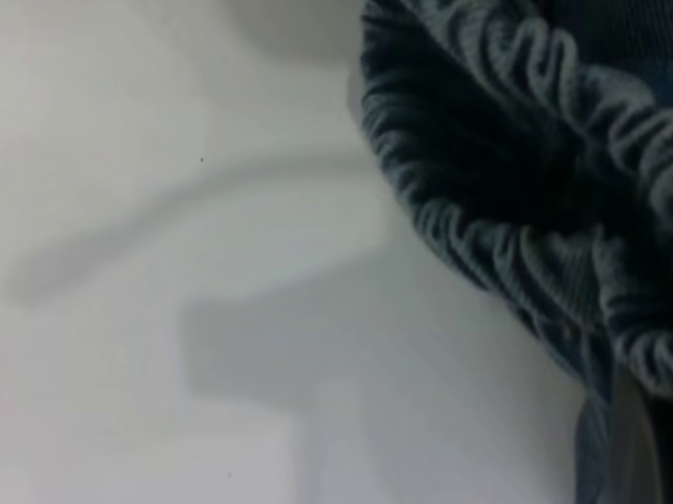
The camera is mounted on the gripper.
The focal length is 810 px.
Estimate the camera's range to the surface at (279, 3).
0.17 meters
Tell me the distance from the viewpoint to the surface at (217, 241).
0.18 meters
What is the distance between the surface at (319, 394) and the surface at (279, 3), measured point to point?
0.09 meters
